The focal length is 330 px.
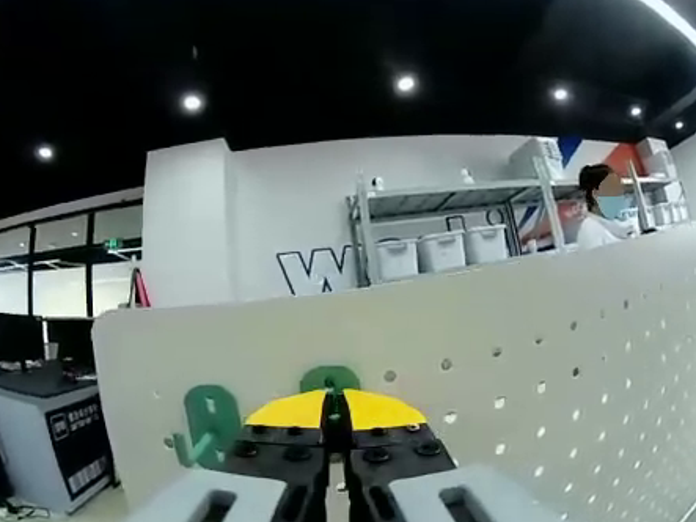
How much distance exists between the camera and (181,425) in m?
0.122

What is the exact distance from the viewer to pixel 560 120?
9.996ft

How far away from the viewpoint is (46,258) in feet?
9.018

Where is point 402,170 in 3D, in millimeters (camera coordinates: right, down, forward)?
(486, -780, 2795)

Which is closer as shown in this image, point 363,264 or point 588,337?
point 588,337

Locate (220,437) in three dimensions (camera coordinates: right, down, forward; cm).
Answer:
(-5.4, 7.9, 12.3)

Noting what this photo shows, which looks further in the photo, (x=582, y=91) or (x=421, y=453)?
(x=582, y=91)

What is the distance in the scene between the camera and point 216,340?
5.11 inches

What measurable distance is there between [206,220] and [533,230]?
9.084 ft

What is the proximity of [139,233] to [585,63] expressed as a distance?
4900 millimetres

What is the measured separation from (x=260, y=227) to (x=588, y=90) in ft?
12.236

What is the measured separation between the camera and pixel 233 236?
8.100 feet

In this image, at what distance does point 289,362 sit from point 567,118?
4271mm

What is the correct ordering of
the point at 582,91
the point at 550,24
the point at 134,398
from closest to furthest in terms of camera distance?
the point at 134,398
the point at 550,24
the point at 582,91

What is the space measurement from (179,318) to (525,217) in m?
3.117

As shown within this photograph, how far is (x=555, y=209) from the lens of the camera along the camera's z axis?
209.0 centimetres

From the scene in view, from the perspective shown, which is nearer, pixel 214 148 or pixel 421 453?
pixel 421 453

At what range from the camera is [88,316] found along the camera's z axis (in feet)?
8.482

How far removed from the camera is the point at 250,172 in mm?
2676

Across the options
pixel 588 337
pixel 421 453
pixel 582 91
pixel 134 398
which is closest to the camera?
pixel 421 453

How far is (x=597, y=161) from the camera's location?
122.23 inches

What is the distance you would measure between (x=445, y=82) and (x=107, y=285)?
12.770 ft

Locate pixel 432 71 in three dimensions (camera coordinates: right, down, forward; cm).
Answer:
(75.9, -161.1, 246.4)
